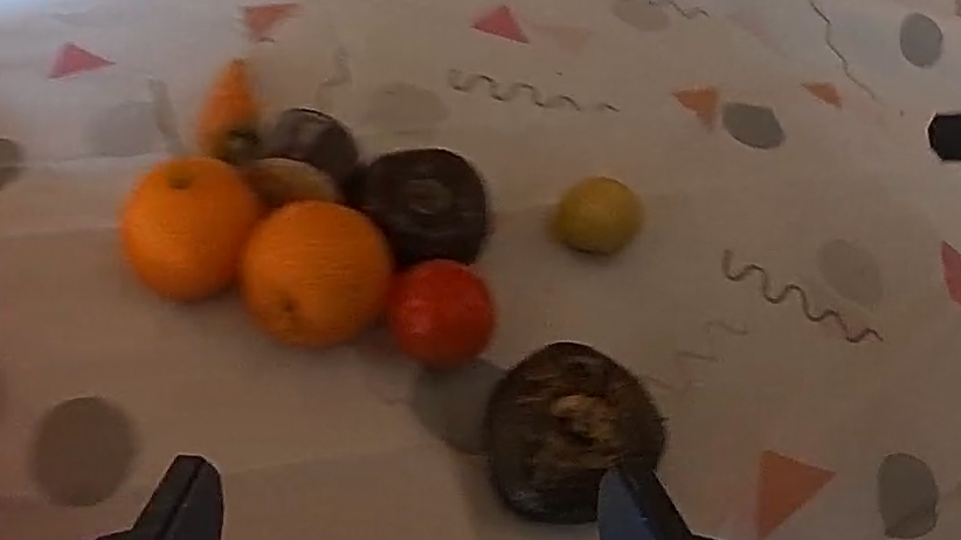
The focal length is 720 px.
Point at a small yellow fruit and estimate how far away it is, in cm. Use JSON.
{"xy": [599, 215], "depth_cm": 22.0}
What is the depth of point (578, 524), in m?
0.172
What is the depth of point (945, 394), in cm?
20.8
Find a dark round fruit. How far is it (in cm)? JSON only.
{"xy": [566, 415], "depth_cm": 16.8}
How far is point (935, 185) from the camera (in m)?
0.279
